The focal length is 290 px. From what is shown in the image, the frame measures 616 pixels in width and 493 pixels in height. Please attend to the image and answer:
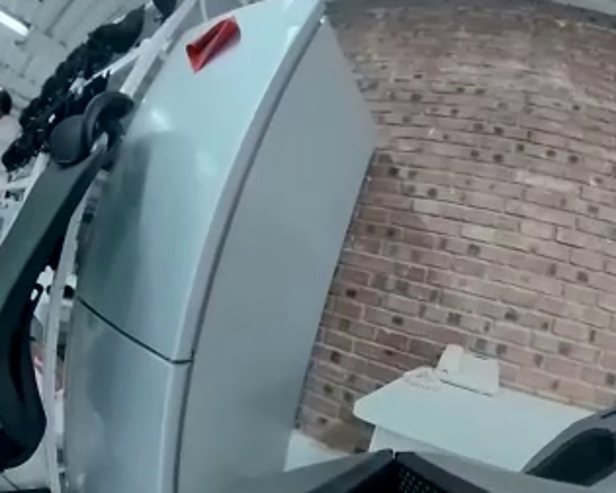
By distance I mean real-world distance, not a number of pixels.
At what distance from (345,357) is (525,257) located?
679 millimetres

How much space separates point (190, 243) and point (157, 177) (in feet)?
0.723

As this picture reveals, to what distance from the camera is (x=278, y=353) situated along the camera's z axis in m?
0.781

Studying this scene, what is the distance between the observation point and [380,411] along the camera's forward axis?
0.325m

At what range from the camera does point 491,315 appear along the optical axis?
29.57 inches

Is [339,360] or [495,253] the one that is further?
[339,360]

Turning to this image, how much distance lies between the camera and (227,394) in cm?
62.5

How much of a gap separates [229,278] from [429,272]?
612 millimetres

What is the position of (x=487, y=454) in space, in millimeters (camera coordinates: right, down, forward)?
(192, 230, 232)

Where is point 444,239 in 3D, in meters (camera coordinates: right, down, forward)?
(0.437, -0.034, 0.893)

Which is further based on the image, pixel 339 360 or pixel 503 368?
pixel 339 360

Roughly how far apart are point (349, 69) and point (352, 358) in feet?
2.904

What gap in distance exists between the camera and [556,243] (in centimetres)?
71.1

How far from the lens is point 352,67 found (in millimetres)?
1320

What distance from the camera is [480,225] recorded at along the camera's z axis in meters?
0.849

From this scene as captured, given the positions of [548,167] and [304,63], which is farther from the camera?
[548,167]

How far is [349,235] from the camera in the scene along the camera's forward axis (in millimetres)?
1066

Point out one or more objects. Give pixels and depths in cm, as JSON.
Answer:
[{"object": "grey cabinet", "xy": [227, 265], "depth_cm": 59.0}]
